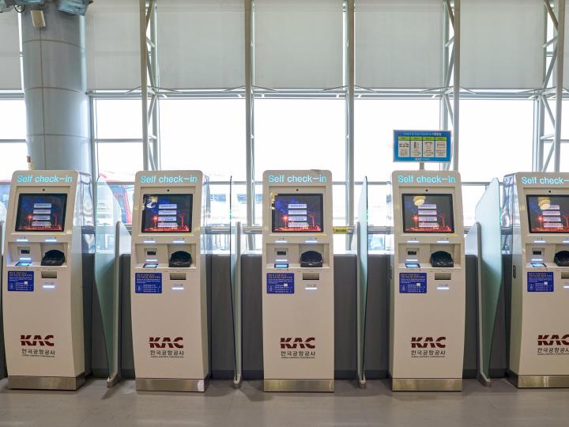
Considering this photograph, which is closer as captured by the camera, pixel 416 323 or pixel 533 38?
pixel 416 323

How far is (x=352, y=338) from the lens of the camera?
10.3ft

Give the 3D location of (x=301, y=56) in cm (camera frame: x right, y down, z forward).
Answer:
(30, -263, 640)

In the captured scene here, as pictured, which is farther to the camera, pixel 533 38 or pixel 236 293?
pixel 533 38

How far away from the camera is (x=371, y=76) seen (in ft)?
20.8

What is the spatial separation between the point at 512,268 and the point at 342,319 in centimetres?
143

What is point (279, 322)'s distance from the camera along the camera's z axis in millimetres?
2876

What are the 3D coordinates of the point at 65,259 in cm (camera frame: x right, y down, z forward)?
(-163, 35, 298)

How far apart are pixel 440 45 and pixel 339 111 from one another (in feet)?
6.62

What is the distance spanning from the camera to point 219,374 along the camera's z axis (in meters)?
3.19

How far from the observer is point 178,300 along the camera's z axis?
9.49 feet

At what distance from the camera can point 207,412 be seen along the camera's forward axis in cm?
266

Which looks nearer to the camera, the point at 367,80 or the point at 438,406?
the point at 438,406

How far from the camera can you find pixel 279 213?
2907 millimetres

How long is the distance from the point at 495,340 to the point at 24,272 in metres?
3.74

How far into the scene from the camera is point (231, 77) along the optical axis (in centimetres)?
651

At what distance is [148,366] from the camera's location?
297 cm

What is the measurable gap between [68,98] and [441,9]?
630cm

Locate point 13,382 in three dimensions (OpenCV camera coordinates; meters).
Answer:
(-2.08, 1.30, 3.10)

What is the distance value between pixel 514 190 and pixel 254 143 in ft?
14.8

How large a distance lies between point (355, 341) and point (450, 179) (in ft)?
4.97
